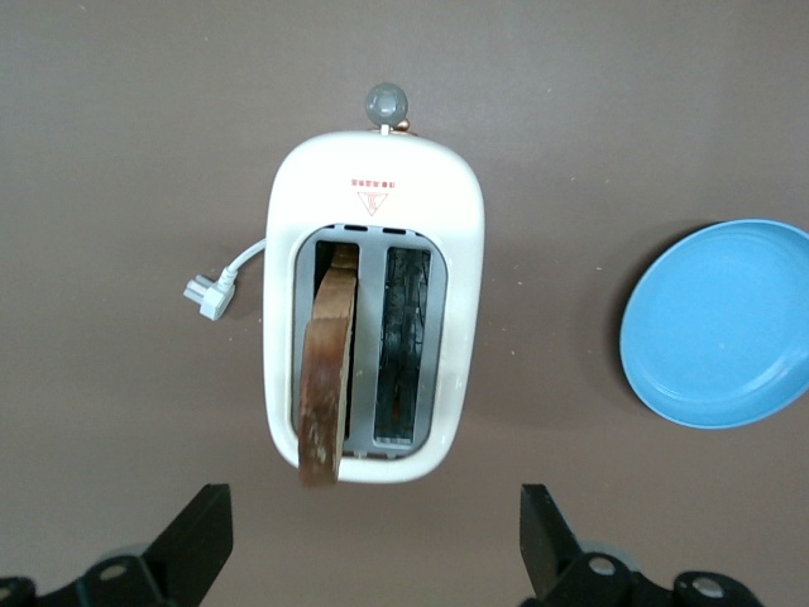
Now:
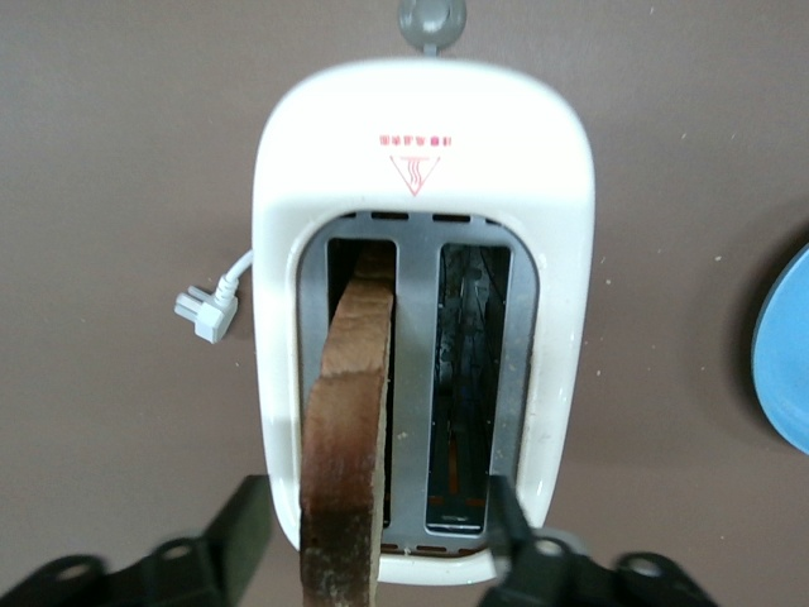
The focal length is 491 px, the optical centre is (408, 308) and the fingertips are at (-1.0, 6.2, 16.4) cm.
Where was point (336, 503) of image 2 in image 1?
[320, 385]
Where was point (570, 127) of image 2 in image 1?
[469, 182]
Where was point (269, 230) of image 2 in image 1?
[279, 233]
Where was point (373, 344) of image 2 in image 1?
[343, 303]
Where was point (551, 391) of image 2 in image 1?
[456, 348]
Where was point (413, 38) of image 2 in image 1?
[374, 119]
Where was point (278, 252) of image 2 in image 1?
[285, 247]
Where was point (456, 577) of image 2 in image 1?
[394, 474]
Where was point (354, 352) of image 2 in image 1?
[331, 307]
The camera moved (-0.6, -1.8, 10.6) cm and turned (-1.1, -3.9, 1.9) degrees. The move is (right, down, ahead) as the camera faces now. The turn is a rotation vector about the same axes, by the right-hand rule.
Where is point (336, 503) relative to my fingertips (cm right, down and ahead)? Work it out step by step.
Same point in image 1: (320, 385)
Lens distortion: small
Corrected for the turn = (320, 385) rotated by (1.1, 3.9, -1.9) degrees = (357, 377)
Shift in y = 377 − 503 = -126 px
Pixels from centre = 377 − 308 = 69 px
Depth = (focal length × move down − pixels from centre × move ahead) / shift = (491 × (-1.8) − 69 × 10.6) / (-126) = (-883.8 − 731.4) / (-126) = -1615.2 / (-126) = 12.8 cm
Right of the camera = (x − centre x) × depth / focal length = (336 − 408) × 12.8 / 491 = -1.9 cm
Down from the camera = (y − centre y) × depth / focal length = (503 − 308) × 12.8 / 491 = 5.1 cm
Offset = (right, down, depth) − fingertips = (-1.9, 5.1, 12.8) − (-1.0, 6.2, 16.4) = (-0.9, -1.1, -3.6) cm
If I closed now, would that point be between the fingertips? maybe
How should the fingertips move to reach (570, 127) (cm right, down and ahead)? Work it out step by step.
Same point in image 1: (469, 182)
Lens distortion: small
Corrected for the turn = (469, 182) rotated by (1.1, 3.9, -1.9) degrees = (499, 168)
Shift in x = 499 − 570 = -71 px
Pixels from centre = 499 − 408 = 91 px
Depth = (focal length × move right − pixels from centre × move ahead) / shift = (491 × (-0.6) − 91 × 10.6) / (-71) = (-294.6 − 964.6) / (-71) = -1259.2 / (-71) = 17.7 cm
Right of the camera = (x − centre x) × depth / focal length = (570 − 408) × 17.7 / 491 = 5.8 cm
Down from the camera = (y − centre y) × depth / focal length = (127 − 308) × 17.7 / 491 = -6.5 cm
Offset = (right, down, depth) − fingertips = (5.8, -6.5, 17.7) − (-1.0, 6.2, 16.4) = (6.8, -12.7, 1.3) cm
If I closed now, would that point be between the fingertips? no
